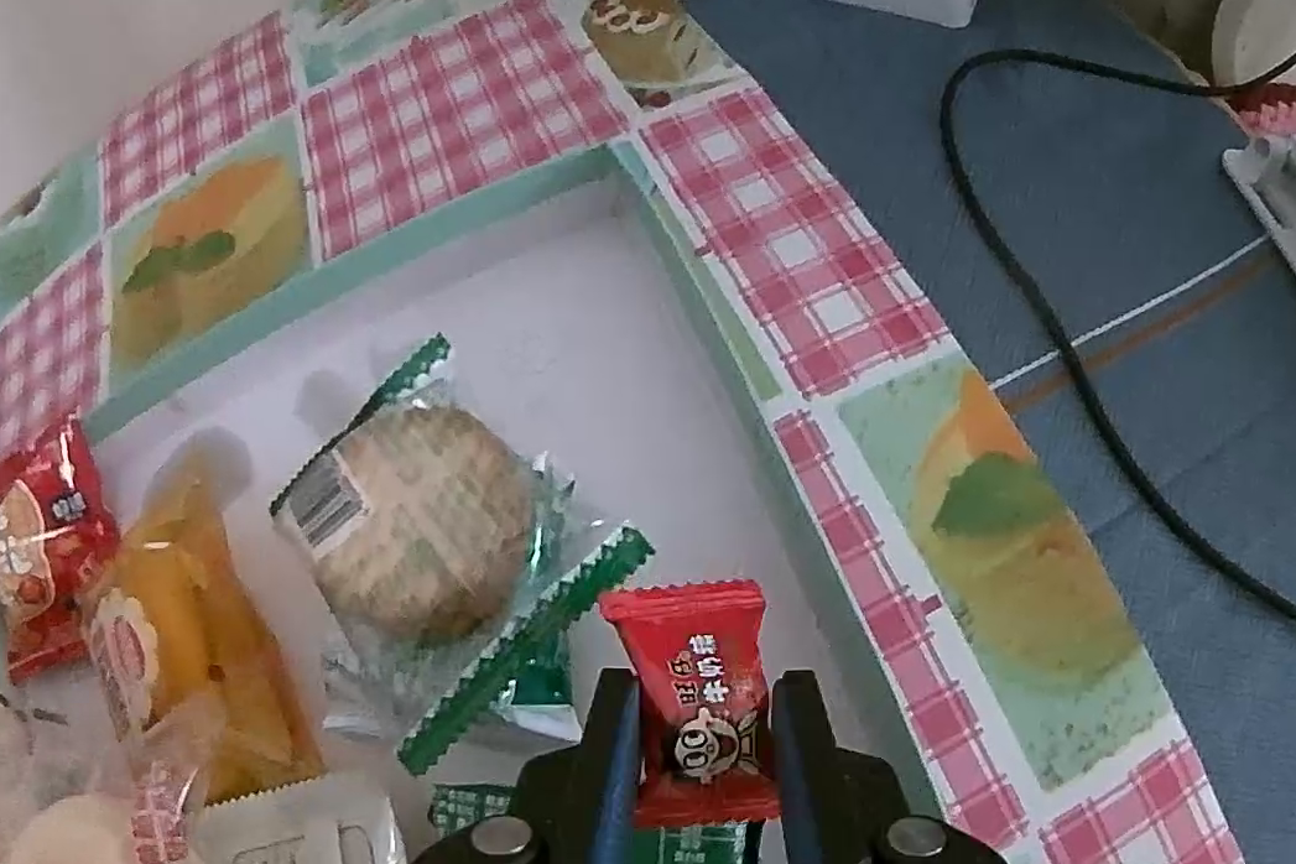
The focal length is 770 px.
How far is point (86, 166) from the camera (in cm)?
28.8
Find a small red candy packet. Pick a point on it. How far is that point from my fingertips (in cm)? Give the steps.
Where the fingertips would meet: pixel (703, 703), depth ~ 12.9 cm
Small red candy packet: pixel (693, 638), depth ~ 11.8 cm
Forward = object depth - fingertip depth = 11.8 - 12.9 = -1.1 cm
Right of the fingertips ~ -0.2 cm
Down from the fingertips ~ -1.4 cm
Distance = sqrt(forward**2 + right**2 + down**2) = sqrt((-1.1)**2 + (-0.2)**2 + (-1.4)**2) = 1.8 cm
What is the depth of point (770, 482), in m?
0.184
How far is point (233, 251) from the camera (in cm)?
26.1
